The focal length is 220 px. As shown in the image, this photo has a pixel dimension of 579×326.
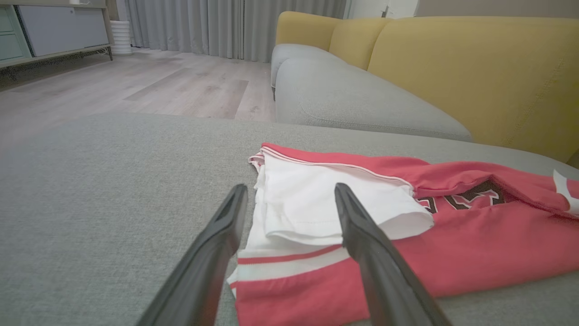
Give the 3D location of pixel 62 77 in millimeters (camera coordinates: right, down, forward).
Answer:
(-1751, -740, 1607)

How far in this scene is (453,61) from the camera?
808mm

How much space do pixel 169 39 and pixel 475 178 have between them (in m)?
3.912

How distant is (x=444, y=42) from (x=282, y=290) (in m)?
1.128

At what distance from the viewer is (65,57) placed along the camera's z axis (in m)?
1.996

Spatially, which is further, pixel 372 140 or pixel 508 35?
pixel 508 35

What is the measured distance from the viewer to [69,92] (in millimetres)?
1372

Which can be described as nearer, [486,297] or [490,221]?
[486,297]

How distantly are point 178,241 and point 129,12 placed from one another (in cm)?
404.6

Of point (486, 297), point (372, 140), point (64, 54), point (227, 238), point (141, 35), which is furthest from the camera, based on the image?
point (141, 35)

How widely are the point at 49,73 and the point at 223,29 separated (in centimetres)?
210.1

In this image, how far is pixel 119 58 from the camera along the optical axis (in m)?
2.321

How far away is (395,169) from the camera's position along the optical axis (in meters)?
0.239

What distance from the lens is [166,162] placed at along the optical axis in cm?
24.8

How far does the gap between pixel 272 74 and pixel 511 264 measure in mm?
1832

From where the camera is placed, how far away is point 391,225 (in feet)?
0.550

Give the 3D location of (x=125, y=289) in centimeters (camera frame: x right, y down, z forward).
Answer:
(-10.5, 7.4, 13.6)

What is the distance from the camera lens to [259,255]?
0.147 meters

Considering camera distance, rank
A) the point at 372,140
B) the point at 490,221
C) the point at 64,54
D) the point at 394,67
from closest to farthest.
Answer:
the point at 490,221 → the point at 372,140 → the point at 394,67 → the point at 64,54

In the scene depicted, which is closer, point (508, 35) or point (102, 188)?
point (102, 188)

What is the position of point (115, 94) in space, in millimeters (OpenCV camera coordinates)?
(-1158, -521, 1430)

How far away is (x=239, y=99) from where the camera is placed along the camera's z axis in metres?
1.662

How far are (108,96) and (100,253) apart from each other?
172.1 centimetres
